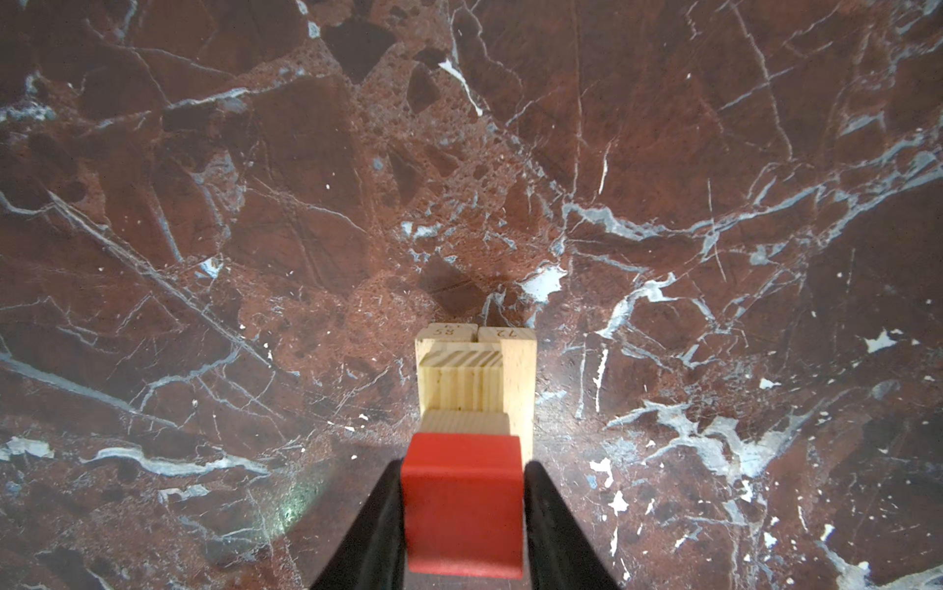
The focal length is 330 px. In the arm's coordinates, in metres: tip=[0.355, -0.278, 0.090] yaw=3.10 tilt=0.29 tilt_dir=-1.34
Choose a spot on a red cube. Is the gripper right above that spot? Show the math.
Red cube: at (463, 472)
Spot straight below the gripper: (467, 486)
Offset right in the picture ≈ 0.001 m
Offset up in the picture ≈ 0.012 m
Picture right, in the arm's axes = (cos(yaw), sin(yaw)) = (cos(3.10), sin(3.10)) = (-0.999, 0.042)
Picture up, in the arm's axes = (-sin(yaw), cos(yaw)) = (-0.042, -0.999)
Move = offset right × picture right + offset up × picture up = 0.001 × (-0.999, 0.042) + 0.012 × (-0.042, -0.999) = (-0.002, -0.012) m
Goal = tip + move = (0.355, -0.278) + (-0.002, -0.012) = (0.353, -0.290) m
Length of the move = √((-0.002)² + (-0.012)²) = 0.012 m
Lined up (within 0.02 m)? 0.012 < 0.02, so yes
